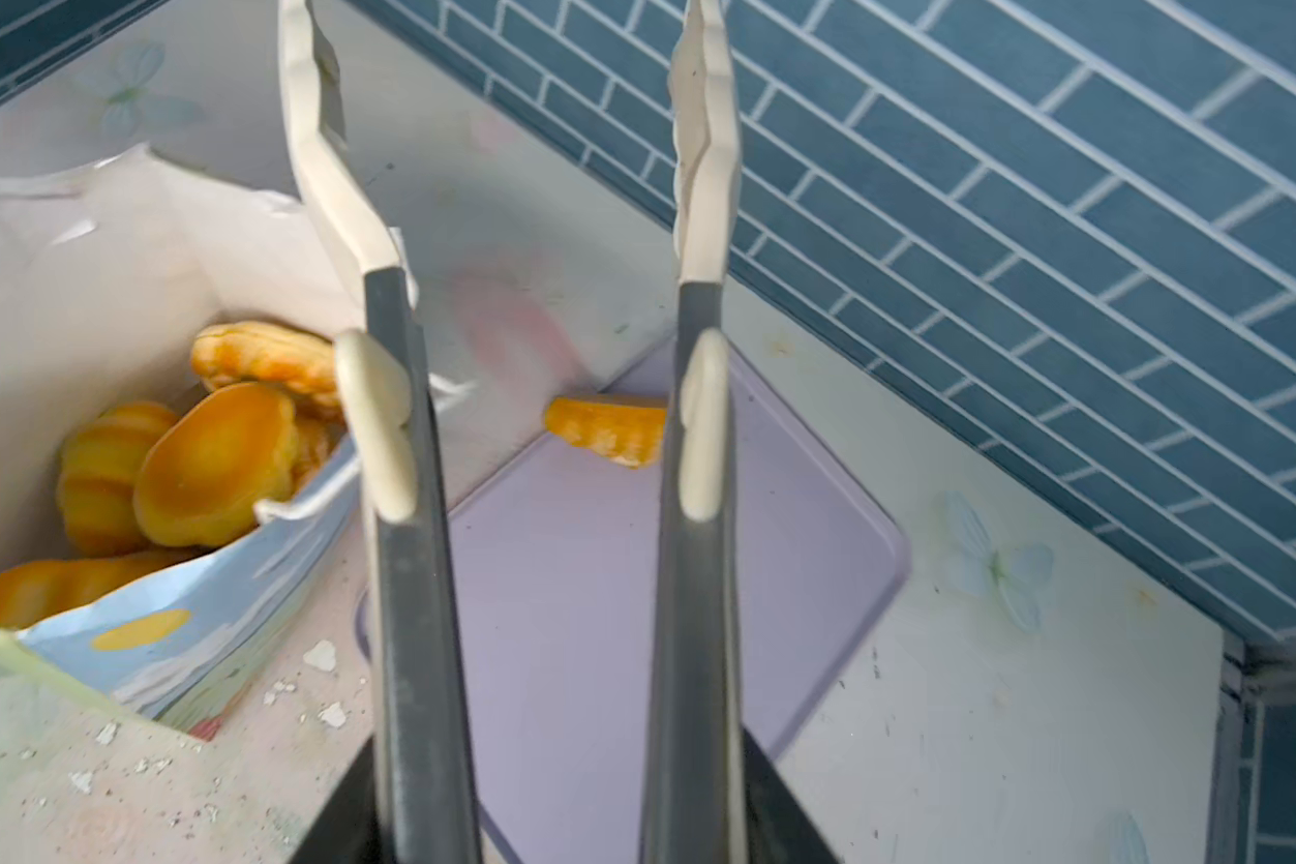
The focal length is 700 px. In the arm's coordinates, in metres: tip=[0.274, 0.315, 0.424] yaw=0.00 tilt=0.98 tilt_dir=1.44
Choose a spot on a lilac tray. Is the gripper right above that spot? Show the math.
Lilac tray: pixel (554, 529)
Spot straight below the gripper: (415, 773)
Error right in the picture ≈ 0.093 m
Error up in the picture ≈ 0.153 m
Picture right, in the arm's axes = (cos(yaw), sin(yaw)) = (cos(0.00), sin(0.00)) = (1.000, 0.000)
Picture up, in the arm's axes = (-sin(yaw), cos(yaw)) = (0.000, 1.000)
Move = error right × picture right + error up × picture up = 0.093 × (1.000, 0.000) + 0.153 × (0.000, 1.000) = (0.093, 0.153) m
New position = tip + move = (0.274, 0.315) + (0.093, 0.153) = (0.367, 0.468) m
Length of the move = √(0.093² + 0.153²) = 0.179 m
Lined up (within 0.02 m)? 0.179 ≥ 0.02, so no
